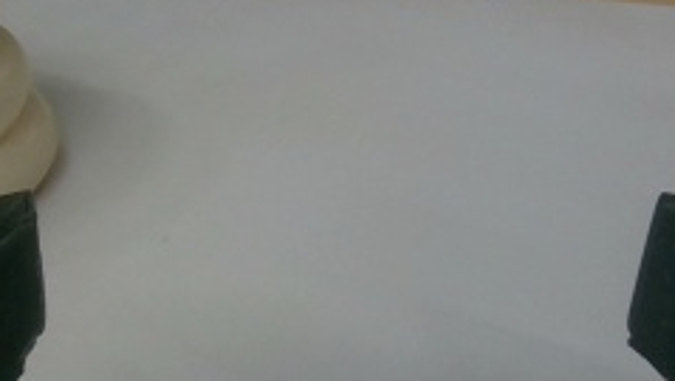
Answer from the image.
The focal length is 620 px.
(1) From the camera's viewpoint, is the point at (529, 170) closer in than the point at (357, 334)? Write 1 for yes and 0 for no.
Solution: 0
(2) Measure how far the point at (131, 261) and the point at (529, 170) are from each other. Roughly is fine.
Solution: 16 centimeters
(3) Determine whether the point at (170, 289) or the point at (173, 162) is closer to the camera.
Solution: the point at (170, 289)
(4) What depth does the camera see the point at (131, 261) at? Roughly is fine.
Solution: 23 centimeters
